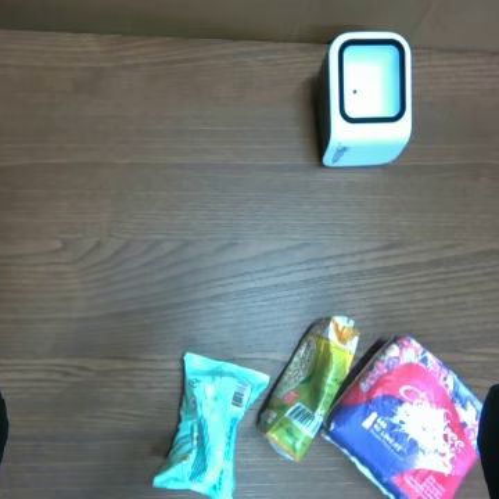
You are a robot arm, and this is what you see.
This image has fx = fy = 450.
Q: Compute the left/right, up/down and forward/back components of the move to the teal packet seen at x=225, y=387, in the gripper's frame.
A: left: 1.1 centimeters, then down: 23.5 centimeters, then forward: 25.9 centimeters
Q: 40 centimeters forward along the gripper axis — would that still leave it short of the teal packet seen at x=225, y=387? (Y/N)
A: N
